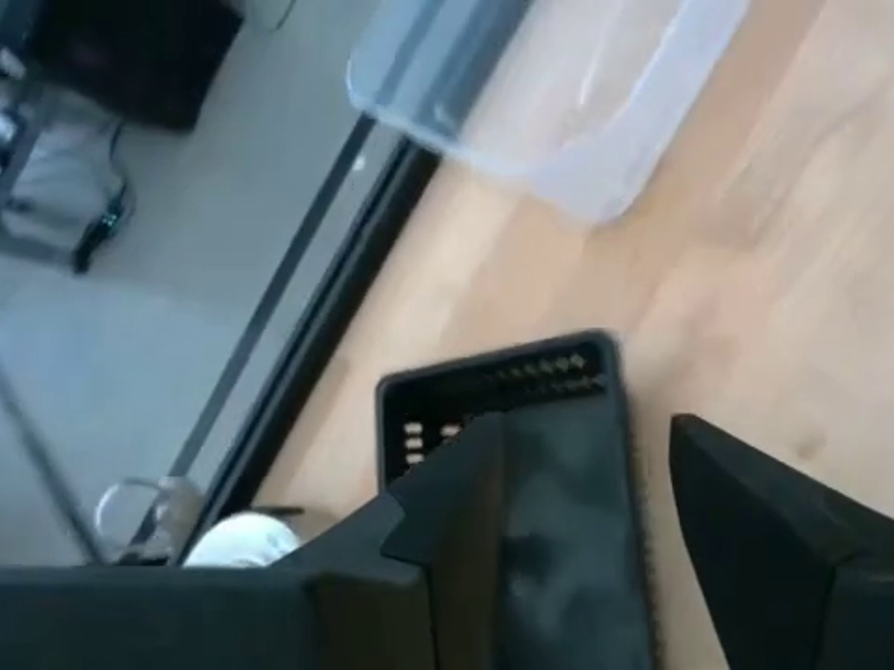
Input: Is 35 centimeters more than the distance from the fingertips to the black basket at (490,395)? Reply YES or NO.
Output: YES
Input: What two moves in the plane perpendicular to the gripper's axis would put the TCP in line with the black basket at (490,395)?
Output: left 3.1 centimeters, down 6.4 centimeters
